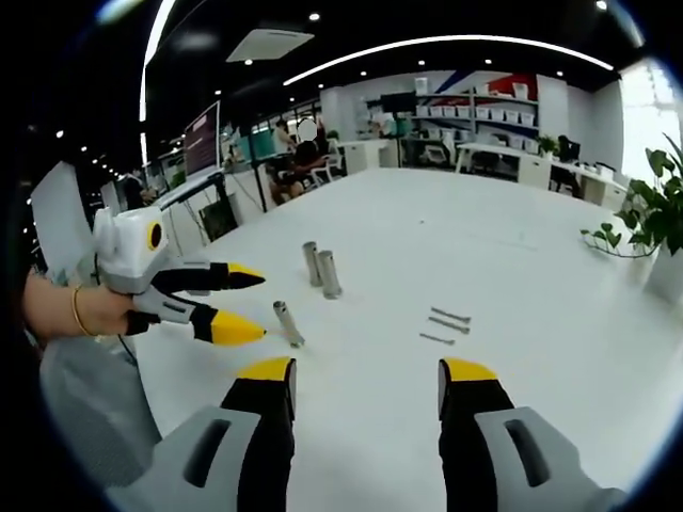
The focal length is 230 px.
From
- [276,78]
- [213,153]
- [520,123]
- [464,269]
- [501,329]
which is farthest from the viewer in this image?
[520,123]

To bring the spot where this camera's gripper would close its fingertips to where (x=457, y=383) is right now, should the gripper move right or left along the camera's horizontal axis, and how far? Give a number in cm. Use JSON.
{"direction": "right", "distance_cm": 3.7}

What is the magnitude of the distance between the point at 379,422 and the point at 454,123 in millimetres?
5409

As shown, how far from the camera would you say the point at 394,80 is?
13.507 feet

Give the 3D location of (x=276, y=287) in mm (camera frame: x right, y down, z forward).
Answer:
(-123, 42, 340)

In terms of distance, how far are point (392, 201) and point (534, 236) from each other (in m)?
0.393

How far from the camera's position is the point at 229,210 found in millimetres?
846

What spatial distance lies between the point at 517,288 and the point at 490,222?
24.0 cm

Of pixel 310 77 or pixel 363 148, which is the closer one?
pixel 363 148

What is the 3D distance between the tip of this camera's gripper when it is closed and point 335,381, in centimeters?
9.5

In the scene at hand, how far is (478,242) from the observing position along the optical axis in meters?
0.384

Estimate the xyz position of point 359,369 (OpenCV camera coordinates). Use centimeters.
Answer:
(0.4, 10.8, 20.8)

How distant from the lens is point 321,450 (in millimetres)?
138

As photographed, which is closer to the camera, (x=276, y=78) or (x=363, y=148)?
(x=276, y=78)

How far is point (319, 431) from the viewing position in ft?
0.507

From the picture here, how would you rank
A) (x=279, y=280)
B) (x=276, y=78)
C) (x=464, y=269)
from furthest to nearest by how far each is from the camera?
1. (x=276, y=78)
2. (x=279, y=280)
3. (x=464, y=269)

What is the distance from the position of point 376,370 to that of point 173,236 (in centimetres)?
192.8

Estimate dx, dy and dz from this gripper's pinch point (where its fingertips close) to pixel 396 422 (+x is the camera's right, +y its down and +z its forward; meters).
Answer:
(0.031, 0.076, 0.030)

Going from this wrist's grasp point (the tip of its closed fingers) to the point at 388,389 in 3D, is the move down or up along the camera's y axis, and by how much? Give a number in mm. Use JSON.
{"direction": "down", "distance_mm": 58}

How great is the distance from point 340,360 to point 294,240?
316mm

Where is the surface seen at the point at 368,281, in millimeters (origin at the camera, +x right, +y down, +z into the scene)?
(20, 29, 329)

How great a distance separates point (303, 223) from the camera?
55.1cm

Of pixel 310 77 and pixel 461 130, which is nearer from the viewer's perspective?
pixel 461 130

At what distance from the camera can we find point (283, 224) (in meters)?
0.568

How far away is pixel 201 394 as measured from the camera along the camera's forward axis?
180mm

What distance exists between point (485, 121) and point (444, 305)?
16.851 feet

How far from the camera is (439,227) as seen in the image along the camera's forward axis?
451 mm
